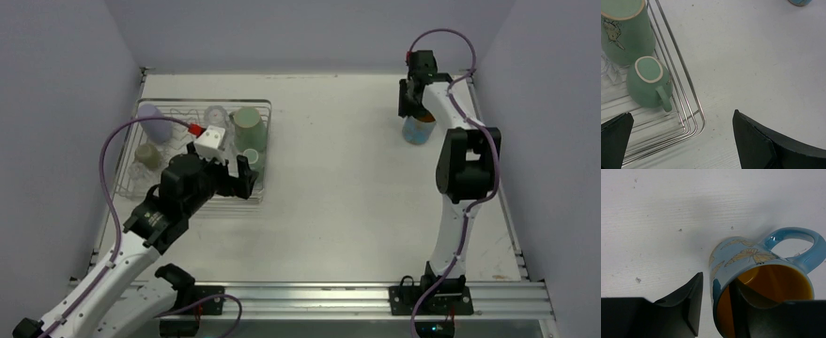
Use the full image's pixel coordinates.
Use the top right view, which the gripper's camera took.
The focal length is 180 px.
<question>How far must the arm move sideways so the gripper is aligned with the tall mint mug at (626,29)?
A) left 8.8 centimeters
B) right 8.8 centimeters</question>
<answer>A)</answer>
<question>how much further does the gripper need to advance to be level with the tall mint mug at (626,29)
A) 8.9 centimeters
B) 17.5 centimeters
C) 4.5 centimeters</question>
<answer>B)</answer>
